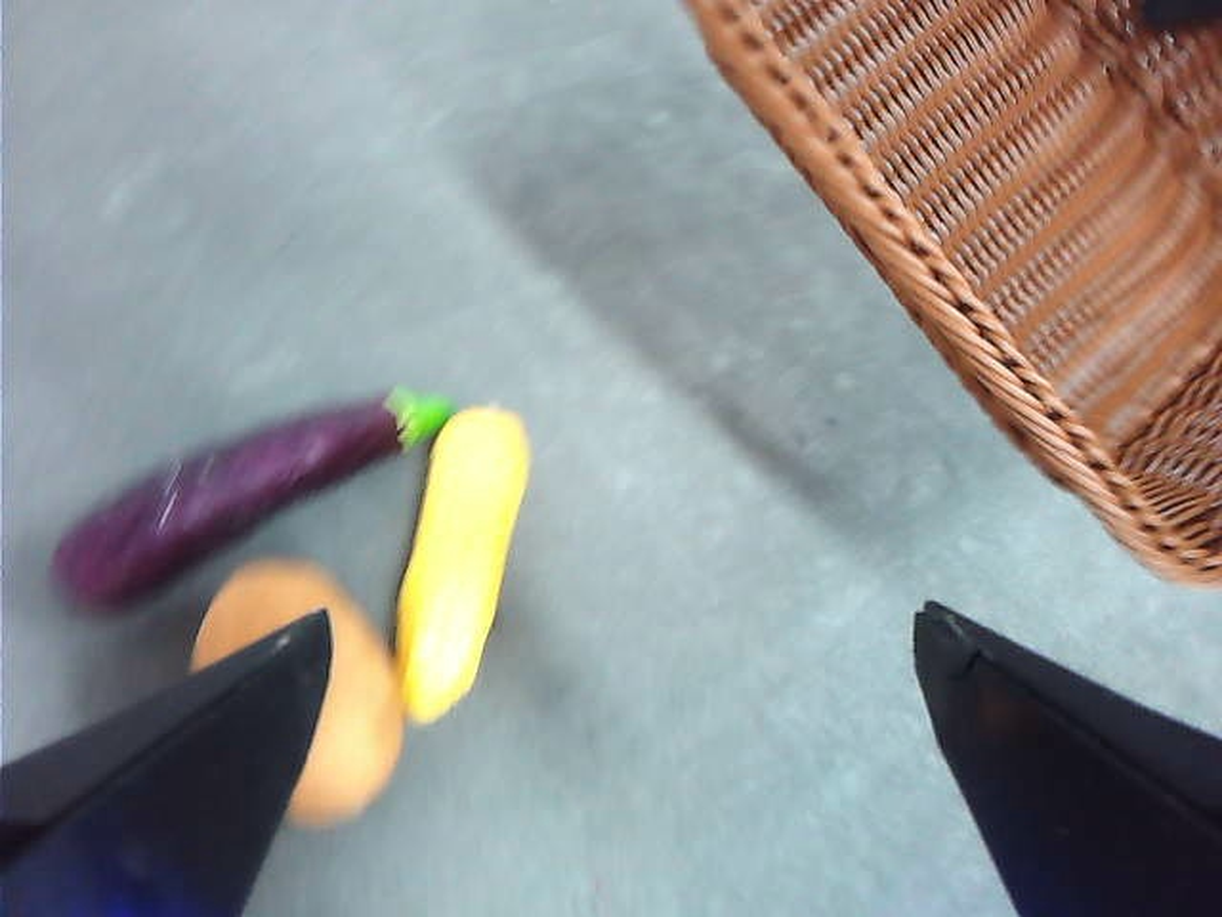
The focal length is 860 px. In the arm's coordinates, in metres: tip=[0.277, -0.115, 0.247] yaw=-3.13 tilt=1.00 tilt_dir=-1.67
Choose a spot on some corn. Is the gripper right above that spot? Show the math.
Corn: pixel (461, 554)
Where the gripper would land: (518, 908)
Offset right in the image ≈ -0.036 m
Offset up in the image ≈ 0.120 m
Image right, in the arm's axes = (cos(yaw), sin(yaw)) = (cos(-3.13), sin(-3.13)) = (-1.000, -0.012)
Image up, in the arm's axes = (-sin(yaw), cos(yaw)) = (0.012, -1.000)
Move = offset right × image right + offset up × image up = -0.036 × (-1.000, -0.012) + 0.120 × (0.012, -1.000) = (0.037, -0.120) m
Goal = tip + move = (0.277, -0.115) + (0.037, -0.120) = (0.314, -0.235) m
Distance to move = √(0.037² + (-0.120)²) = 0.126 m
Lined up (within 0.02 m)? 0.126 ≥ 0.02, so no
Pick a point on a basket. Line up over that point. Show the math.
Basket: pixel (1032, 230)
Where the gripper would land: (518, 908)
Offset right in the image ≈ 0.185 m
Offset up in the image ≈ 0.234 m
Image right, in the arm's axes = (cos(yaw), sin(yaw)) = (cos(-3.13), sin(-3.13)) = (-1.000, -0.012)
Image up, in the arm's axes = (-sin(yaw), cos(yaw)) = (0.012, -1.000)
Move = offset right × image right + offset up × image up = 0.185 × (-1.000, -0.012) + 0.234 × (0.012, -1.000) = (-0.182, -0.236) m
Goal = tip + move = (0.277, -0.115) + (-0.182, -0.236) = (0.095, -0.351) m
Distance to move = √((-0.182)² + (-0.236)²) = 0.298 m
Already lined up (within 0.02 m)? 0.298 ≥ 0.02, so no
